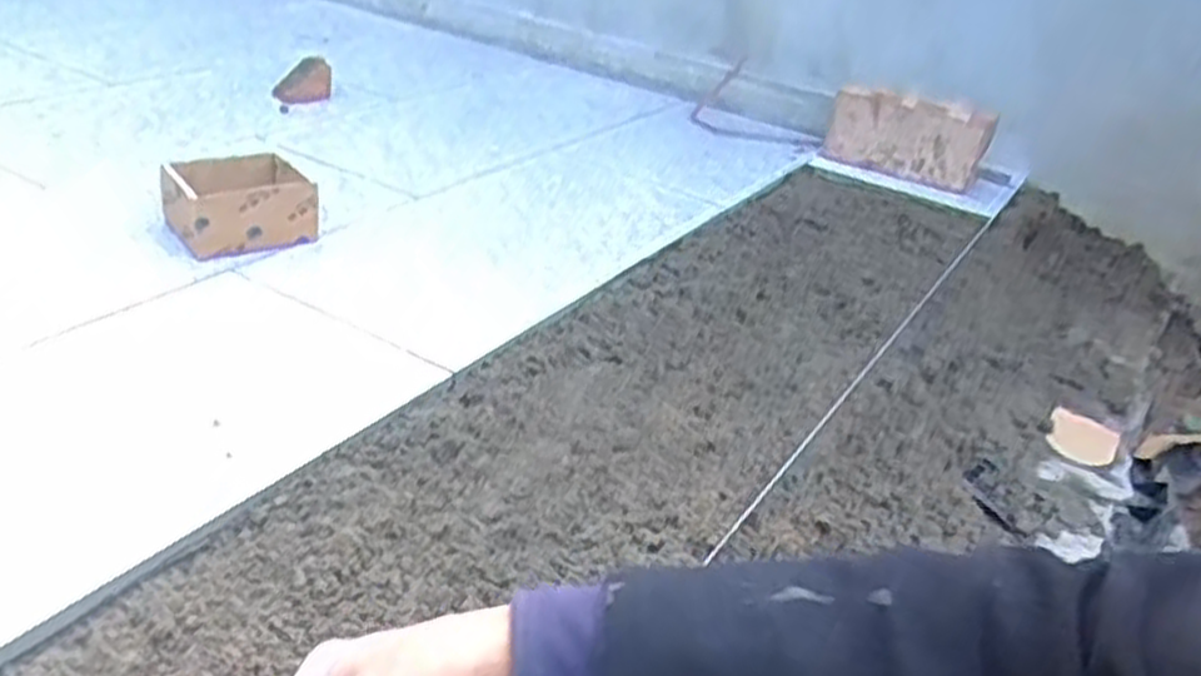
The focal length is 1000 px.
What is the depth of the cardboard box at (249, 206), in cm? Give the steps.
Edges: (163, 214), (318, 195)
True size ≈ 17.3 cm
Size in pixels = √((318 − 163)² + (214 − 195)²) = 156 px
Distance = focal length × true size / size in pixels = 1000 × 17.3 / 156 = 110.9 cm
